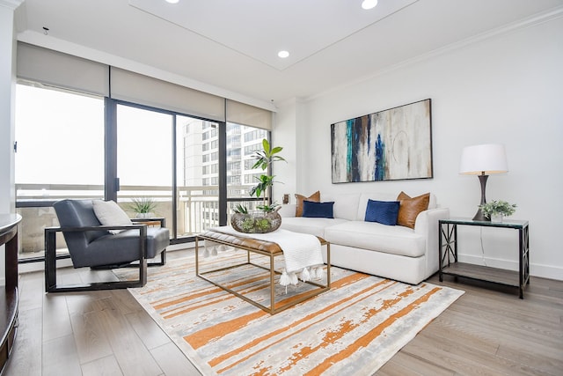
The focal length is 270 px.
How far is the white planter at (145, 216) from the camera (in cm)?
400.8
